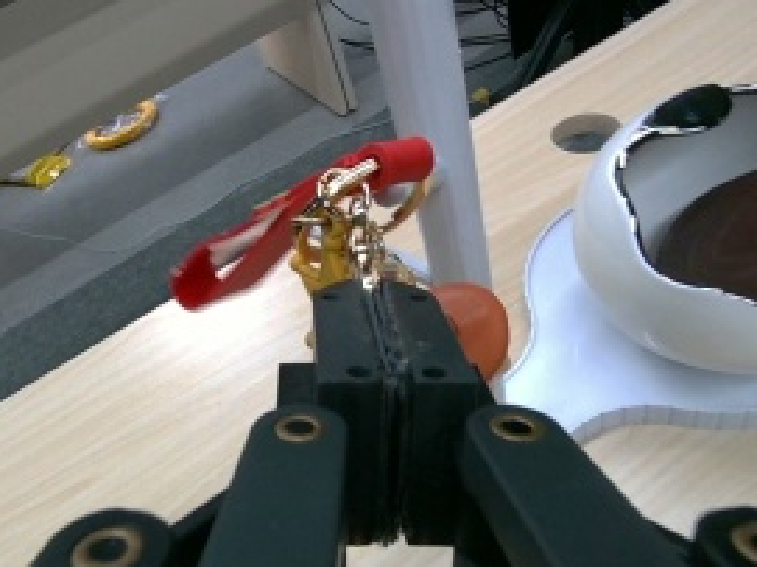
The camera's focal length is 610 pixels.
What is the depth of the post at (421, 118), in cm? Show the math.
Real size ≈ 2.1 cm
Edges: (394, 123), (469, 111)
Size in pixels = √((469 - 394)² + (123 - 111)²) = 76 px
Distance = focal length · real size / size in pixels = 610 · 2.1 / 76 = 16.9 cm
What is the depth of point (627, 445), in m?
0.291
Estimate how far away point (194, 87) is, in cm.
227.7
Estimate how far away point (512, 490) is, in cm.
6.1
